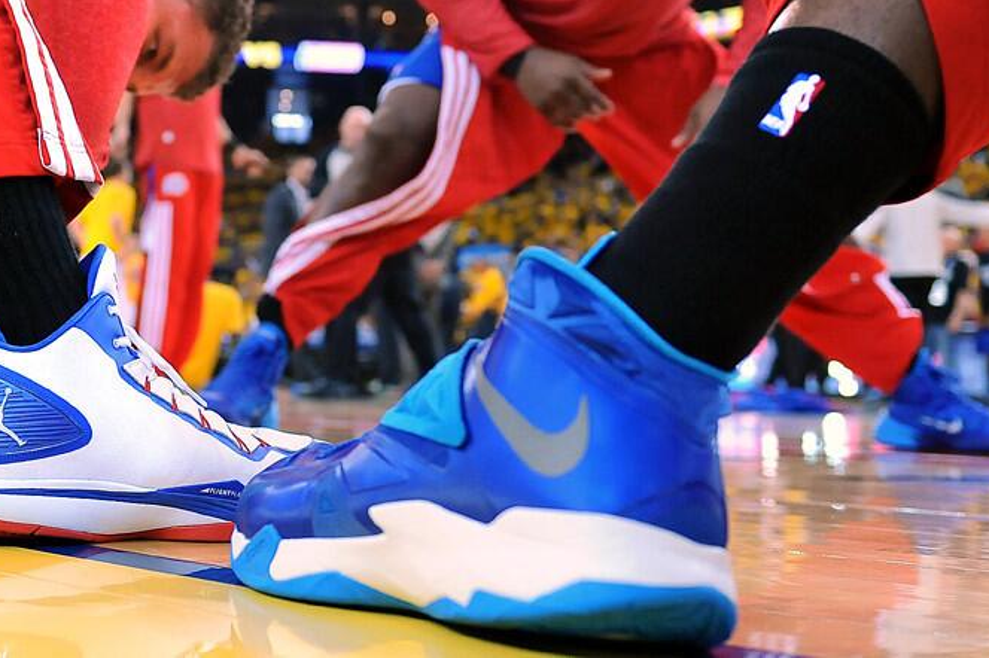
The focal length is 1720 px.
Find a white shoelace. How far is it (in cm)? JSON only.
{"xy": [179, 390], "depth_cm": 125.4}
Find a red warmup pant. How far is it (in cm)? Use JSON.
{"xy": [636, 158], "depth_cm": 270.3}
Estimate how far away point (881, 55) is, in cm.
98.3
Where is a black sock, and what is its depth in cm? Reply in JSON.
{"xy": [769, 191], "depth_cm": 96.8}
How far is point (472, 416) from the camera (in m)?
1.006
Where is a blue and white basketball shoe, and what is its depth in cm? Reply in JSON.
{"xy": [70, 429], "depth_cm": 117.7}
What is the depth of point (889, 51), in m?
0.984
